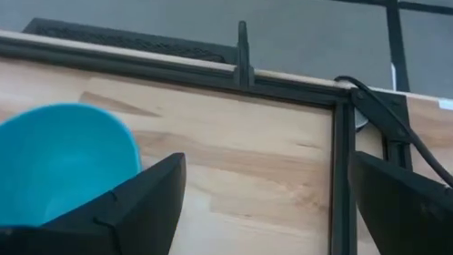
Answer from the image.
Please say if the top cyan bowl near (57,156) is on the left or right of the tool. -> Left
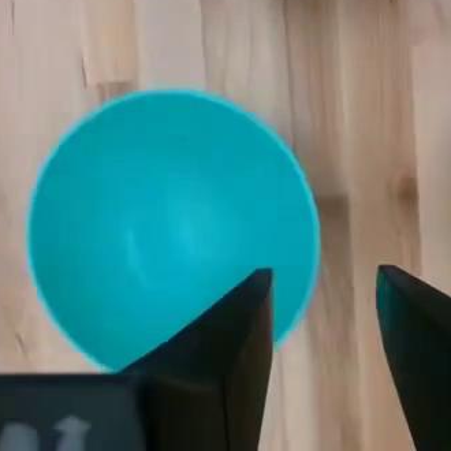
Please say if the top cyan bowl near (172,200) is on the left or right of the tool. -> Left
